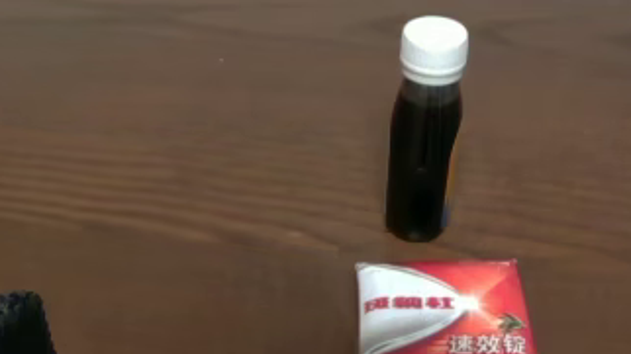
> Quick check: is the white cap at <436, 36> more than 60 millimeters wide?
No
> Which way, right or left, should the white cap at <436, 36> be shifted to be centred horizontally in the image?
Left
